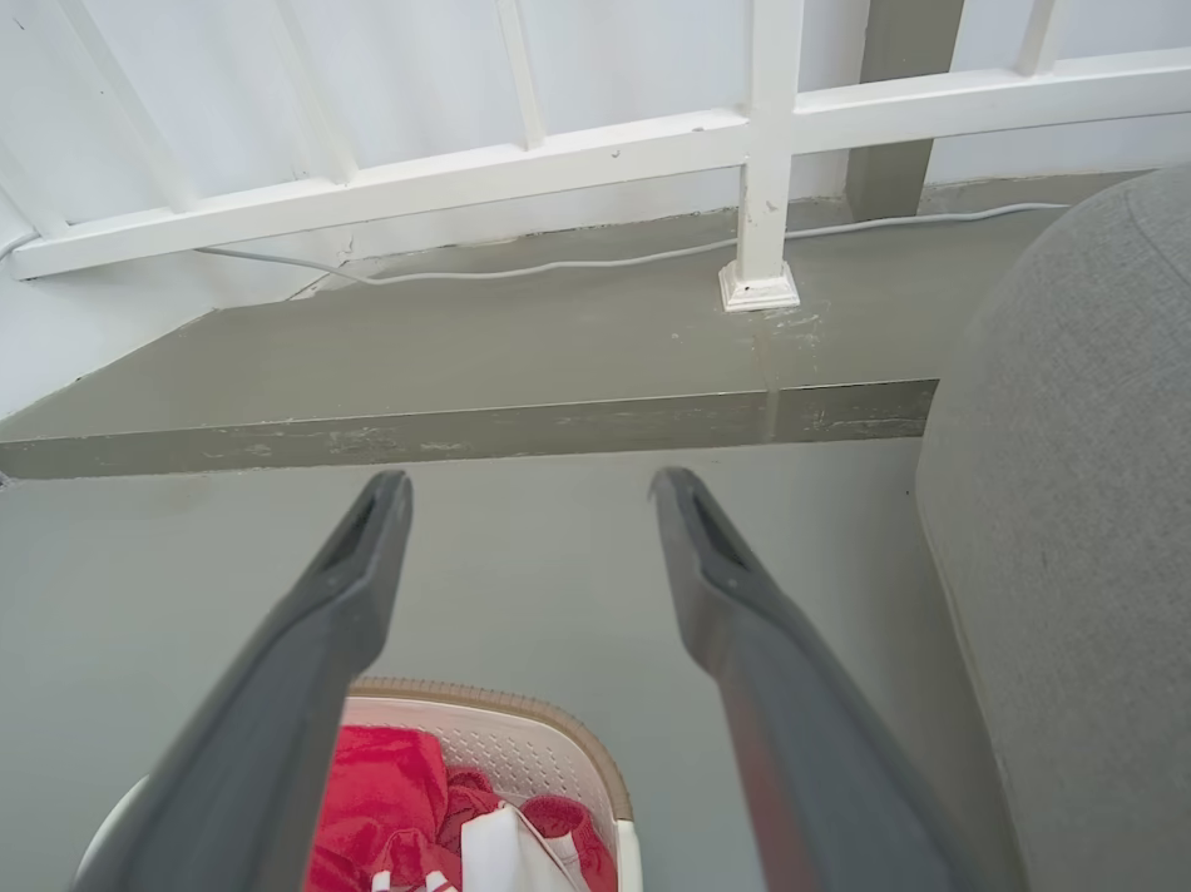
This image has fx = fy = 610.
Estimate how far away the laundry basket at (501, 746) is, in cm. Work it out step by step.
Physical span ≈ 15.6 cm
Opposite edges: (391, 679), (634, 827)
Span in the image = √((634 - 391)² + (827 - 679)²) = 285 px
Depth = focal length · physical span / span in the image = 610 · 15.6 / 285 = 33.4 cm
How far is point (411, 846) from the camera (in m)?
0.34
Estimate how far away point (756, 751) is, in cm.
7.0
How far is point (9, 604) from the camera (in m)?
0.69
